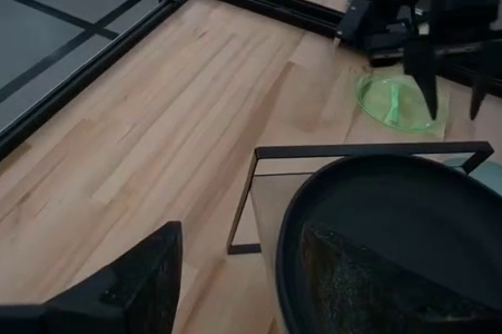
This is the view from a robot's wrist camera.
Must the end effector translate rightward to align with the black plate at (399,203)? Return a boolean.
True

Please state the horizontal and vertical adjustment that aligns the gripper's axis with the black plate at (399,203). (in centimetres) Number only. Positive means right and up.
[12.5, -5.1]

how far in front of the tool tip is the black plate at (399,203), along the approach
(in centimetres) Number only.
14.6

